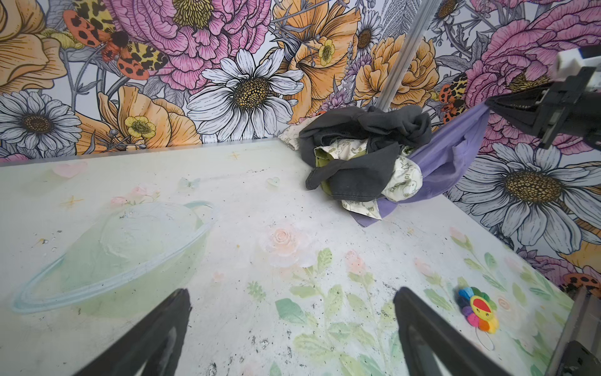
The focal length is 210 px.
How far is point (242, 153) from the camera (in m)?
0.599
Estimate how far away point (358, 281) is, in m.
0.395
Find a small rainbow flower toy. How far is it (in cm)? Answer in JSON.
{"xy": [479, 308], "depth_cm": 39.0}
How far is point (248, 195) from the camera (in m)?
0.488
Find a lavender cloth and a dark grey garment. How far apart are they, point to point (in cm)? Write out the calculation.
Lavender cloth: at (443, 158), depth ≈ 43.3 cm
Dark grey garment: at (357, 178), depth ≈ 45.9 cm
Gap in the image plane ≈ 17.2 cm
Depth gap = 45.9 - 43.3 = 2.6 cm
Distance = √(gap in the image plane² + depth gap²) = √(17.2² + 2.6²) = 17.4 cm
